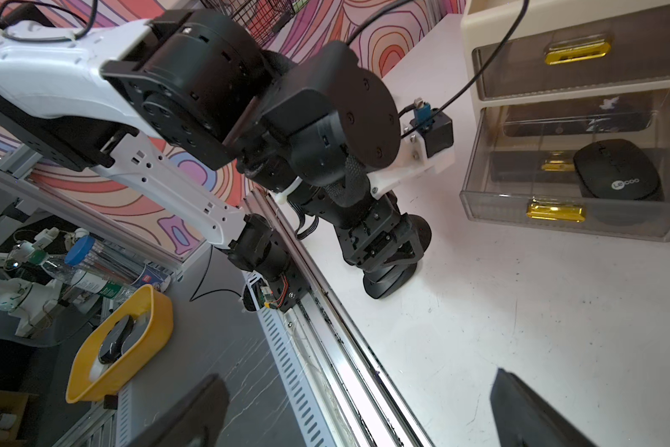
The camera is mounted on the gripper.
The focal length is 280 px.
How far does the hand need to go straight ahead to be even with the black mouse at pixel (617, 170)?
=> 23.2 cm
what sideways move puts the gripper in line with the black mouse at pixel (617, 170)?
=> Right 26.6 cm
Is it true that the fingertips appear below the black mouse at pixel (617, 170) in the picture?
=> Yes
